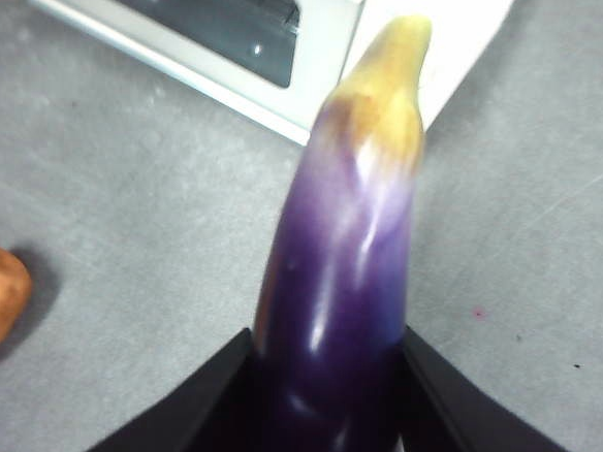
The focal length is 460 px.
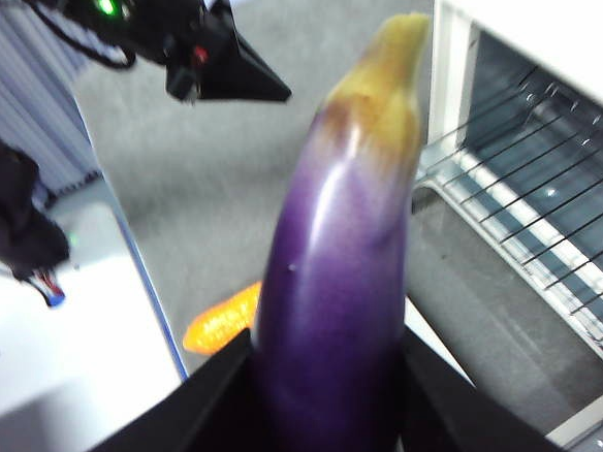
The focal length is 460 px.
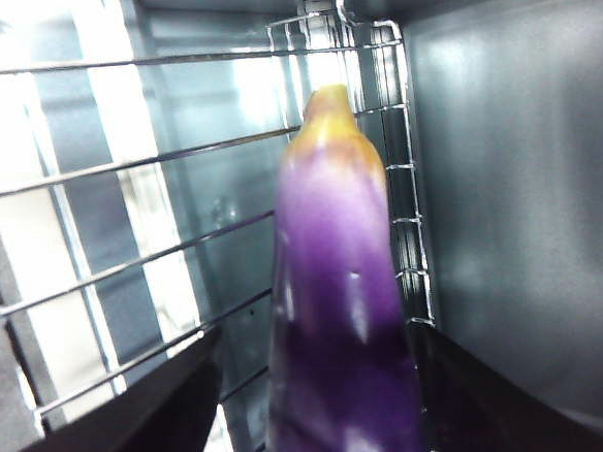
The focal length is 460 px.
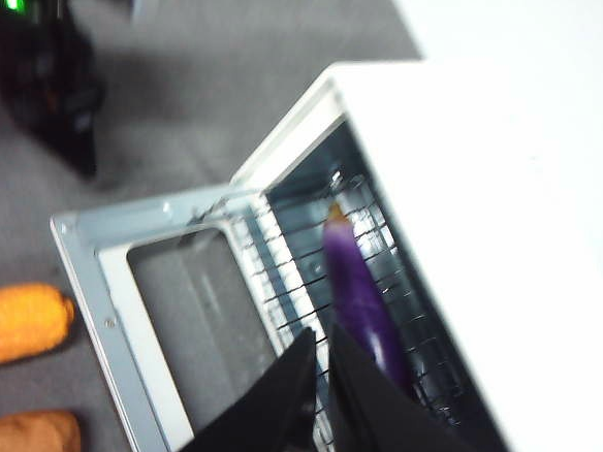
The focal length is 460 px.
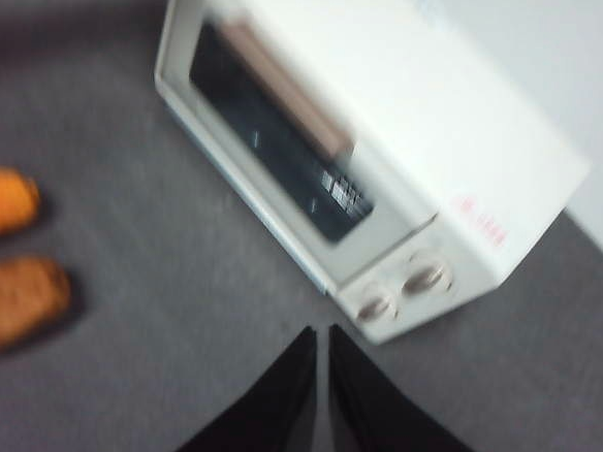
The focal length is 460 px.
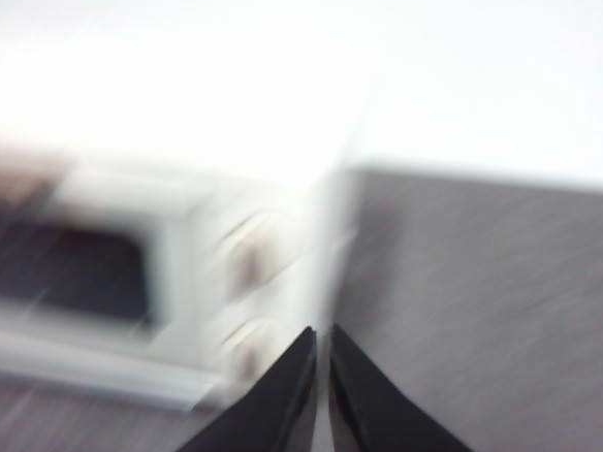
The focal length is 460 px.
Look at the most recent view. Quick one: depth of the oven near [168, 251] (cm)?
Around 28.2 cm.

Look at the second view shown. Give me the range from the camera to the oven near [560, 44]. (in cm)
Around 27.5 cm.

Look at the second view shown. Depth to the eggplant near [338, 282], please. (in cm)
Around 8.6 cm.

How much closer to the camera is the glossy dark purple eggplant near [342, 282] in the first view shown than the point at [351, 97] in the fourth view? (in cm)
22.1 cm.

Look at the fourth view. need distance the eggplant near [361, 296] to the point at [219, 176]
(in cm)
Around 20.7 cm.

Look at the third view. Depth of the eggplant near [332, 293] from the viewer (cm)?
Around 10.6 cm.

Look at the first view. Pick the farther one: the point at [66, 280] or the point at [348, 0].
The point at [66, 280].

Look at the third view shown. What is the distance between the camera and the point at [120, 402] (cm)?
Around 8.4 cm.

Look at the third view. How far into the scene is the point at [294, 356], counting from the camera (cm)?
Around 10.7 cm.

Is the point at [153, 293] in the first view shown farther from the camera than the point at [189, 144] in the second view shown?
No.

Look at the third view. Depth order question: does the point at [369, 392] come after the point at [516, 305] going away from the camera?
No.

